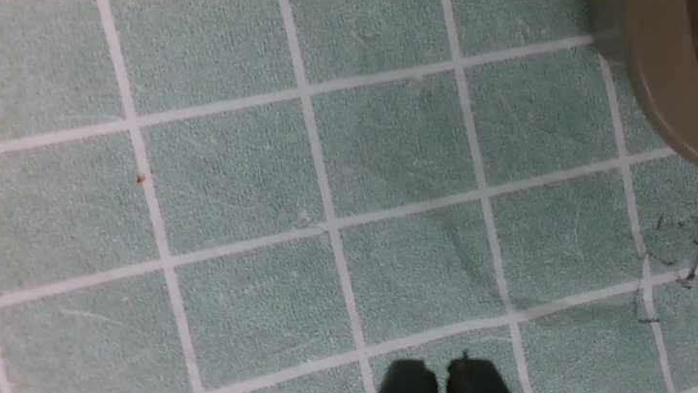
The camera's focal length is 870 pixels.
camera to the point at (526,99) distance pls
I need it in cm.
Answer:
25.9 centimetres
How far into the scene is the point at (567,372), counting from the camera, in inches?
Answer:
10.4 inches
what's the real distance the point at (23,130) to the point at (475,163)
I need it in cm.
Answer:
12.5 centimetres
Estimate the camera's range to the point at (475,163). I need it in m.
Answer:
0.258 metres
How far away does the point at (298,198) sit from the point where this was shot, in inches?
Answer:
9.9 inches
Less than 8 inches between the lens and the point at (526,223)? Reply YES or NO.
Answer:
NO
